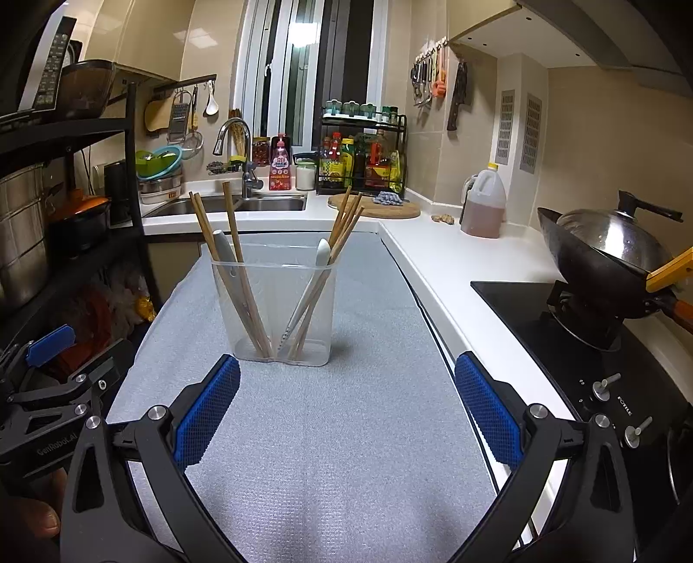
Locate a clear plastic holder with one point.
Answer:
(274,311)

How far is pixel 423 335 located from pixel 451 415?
15.5 centimetres

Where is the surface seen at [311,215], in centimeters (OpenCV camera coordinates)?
(-11.2, -21.7, 82.5)

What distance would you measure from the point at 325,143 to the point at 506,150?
78.4cm

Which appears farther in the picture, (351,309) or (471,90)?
(471,90)

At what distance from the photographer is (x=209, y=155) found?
1114 millimetres

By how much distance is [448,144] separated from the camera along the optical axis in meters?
0.795

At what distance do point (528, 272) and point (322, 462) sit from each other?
24.83 inches

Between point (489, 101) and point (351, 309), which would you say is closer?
point (351, 309)

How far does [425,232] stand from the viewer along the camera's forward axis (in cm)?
74.9

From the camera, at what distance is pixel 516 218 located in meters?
0.807

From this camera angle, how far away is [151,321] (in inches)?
31.76

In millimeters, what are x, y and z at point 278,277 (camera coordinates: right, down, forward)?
(-74, -6, 284)

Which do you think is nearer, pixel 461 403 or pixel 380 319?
pixel 461 403

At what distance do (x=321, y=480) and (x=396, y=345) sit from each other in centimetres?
23.5

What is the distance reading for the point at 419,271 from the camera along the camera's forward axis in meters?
0.508

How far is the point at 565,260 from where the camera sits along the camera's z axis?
12.62 inches

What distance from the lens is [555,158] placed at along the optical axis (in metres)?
0.628

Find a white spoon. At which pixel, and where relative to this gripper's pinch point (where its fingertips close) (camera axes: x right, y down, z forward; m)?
[309,288], offset (-0.042, -0.030, 0.167)

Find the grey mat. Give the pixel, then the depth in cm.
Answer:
(337,433), 26.0 cm
